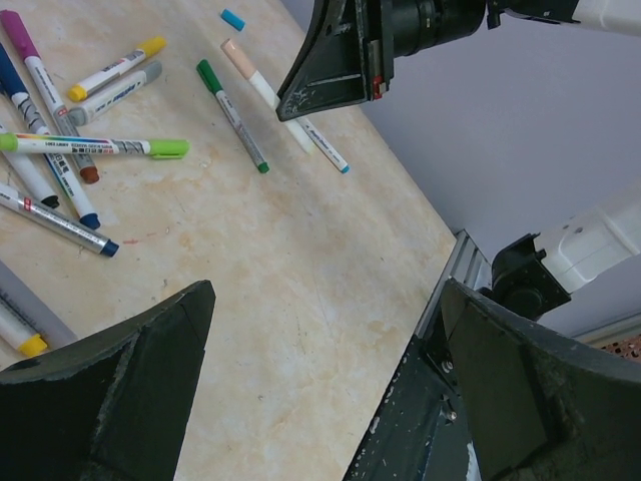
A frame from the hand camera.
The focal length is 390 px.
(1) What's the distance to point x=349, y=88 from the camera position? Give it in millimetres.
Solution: ~346 mm.
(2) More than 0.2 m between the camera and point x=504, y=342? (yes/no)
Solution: No.
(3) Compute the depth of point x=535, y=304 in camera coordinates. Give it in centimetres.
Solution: ~40.9 cm.
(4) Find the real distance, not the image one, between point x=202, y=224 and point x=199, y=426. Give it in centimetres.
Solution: ~14.9 cm.
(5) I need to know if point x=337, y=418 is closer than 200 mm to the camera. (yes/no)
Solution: No.
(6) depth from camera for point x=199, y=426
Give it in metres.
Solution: ~0.230 m.
